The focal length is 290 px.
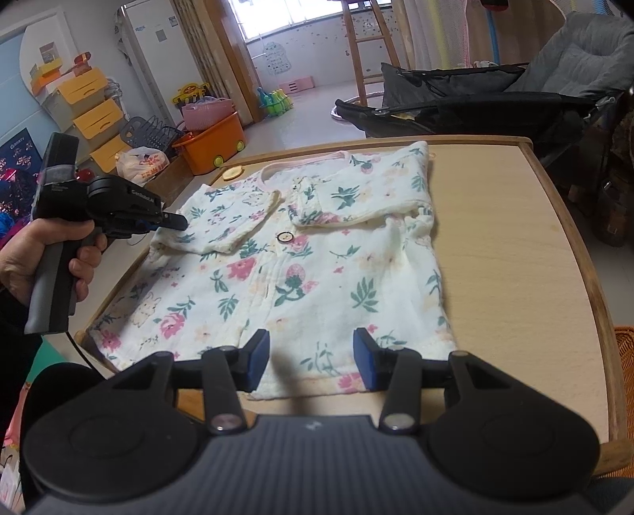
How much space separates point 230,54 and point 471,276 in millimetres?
3049

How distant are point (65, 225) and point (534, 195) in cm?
43.4

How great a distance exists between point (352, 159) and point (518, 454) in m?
0.345

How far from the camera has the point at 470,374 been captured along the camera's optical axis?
0.239 feet

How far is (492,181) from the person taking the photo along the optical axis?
254 millimetres

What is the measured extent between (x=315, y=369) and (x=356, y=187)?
0.195 metres

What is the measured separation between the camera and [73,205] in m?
0.192

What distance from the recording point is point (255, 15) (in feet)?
9.233

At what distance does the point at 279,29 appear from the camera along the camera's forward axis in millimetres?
3014

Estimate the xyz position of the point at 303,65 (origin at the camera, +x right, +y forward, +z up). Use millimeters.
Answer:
(-113, 3356, 2714)

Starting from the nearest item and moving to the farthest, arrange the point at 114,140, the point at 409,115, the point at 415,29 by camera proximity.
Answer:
the point at 409,115, the point at 415,29, the point at 114,140

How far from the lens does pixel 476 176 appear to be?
0.267 metres

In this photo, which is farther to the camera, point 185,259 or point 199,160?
point 199,160

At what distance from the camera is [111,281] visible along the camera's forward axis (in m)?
1.300

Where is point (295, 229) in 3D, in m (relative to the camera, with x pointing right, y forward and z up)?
(-0.016, 0.273, 0.033)

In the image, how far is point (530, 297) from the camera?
15.6 centimetres

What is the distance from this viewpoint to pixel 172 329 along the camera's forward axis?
22.3 centimetres

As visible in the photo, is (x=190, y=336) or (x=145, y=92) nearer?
(x=190, y=336)

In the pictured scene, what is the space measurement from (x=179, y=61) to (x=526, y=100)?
273.8cm

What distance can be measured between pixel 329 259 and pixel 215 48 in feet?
9.574

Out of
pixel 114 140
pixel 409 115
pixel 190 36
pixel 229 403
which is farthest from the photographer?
pixel 190 36

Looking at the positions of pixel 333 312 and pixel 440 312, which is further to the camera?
pixel 333 312

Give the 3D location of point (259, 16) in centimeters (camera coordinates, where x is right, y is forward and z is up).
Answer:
(-70.2, 283.3, 332.3)
